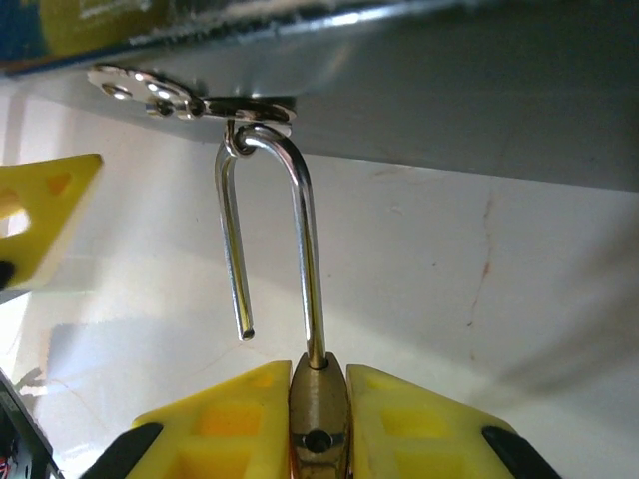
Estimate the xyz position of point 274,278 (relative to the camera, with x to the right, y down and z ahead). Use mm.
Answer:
(-16, 16, 151)

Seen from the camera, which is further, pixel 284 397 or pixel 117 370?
pixel 117 370

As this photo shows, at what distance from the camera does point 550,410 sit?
0.09m

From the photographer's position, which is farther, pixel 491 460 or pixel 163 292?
pixel 163 292

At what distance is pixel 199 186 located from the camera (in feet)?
0.61

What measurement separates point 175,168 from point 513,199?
0.16 meters

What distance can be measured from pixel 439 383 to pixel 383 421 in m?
0.04

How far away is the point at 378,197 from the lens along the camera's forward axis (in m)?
0.12

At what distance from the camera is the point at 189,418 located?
65 mm

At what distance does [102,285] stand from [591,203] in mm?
264

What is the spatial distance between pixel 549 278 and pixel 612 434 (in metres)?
0.04

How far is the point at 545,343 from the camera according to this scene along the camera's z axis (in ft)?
0.30

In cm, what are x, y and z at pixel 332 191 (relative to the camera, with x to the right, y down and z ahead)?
(0.6, -1.6, 13.5)

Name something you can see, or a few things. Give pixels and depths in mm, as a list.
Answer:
- padlock [318,411]: 75 mm

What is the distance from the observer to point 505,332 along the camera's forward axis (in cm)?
9.8

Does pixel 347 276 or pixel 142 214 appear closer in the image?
pixel 347 276

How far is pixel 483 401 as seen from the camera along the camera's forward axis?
0.10m

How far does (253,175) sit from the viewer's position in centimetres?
16.2
